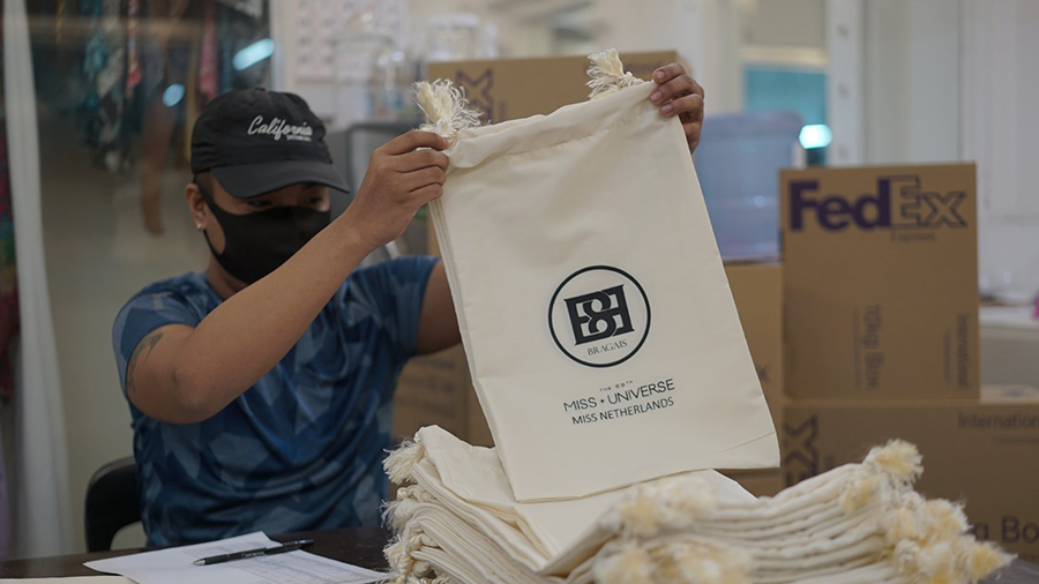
Is the black face mask at (262,237) further away from the camera than the fedex box at (880,282)? (Y/N) Answer: N
Depth to the black baseball cap at (262,143), please. Report lengths in meters. Answer: 1.74 meters
hey which is further back, the cream canvas bag at (595,293) or the surface at (119,24) Answer: The surface at (119,24)
Note to self: check how much farther the surface at (67,326) is from the camera than the bag tassel at (445,109). Report lengths in meters. Answer: 1.24 meters
Say the depth of the surface at (386,189). Report lengths in meters. Answer: 1.46 meters
What's the z-distance of the surface at (224,368) from the camera in meters? Answer: 1.53 meters
What's the distance between the black face mask at (262,237) and the black baseball cap at (262,143) in meters? Answer: 0.12 meters
